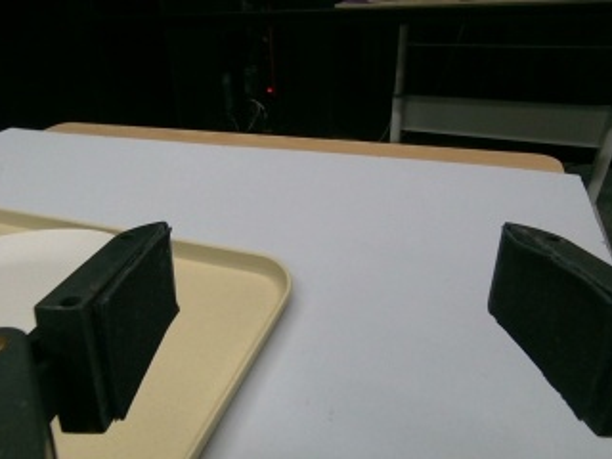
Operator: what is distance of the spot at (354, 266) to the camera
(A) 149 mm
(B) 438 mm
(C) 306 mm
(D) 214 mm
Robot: C
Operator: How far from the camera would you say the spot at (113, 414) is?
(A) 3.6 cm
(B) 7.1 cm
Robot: B
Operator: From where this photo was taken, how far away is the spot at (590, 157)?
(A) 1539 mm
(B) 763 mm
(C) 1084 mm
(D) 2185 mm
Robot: A
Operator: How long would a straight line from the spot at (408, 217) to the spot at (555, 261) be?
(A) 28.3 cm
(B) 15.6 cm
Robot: A
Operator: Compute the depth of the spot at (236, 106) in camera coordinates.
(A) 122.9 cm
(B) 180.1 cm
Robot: B
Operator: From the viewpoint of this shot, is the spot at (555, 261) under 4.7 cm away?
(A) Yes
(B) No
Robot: B
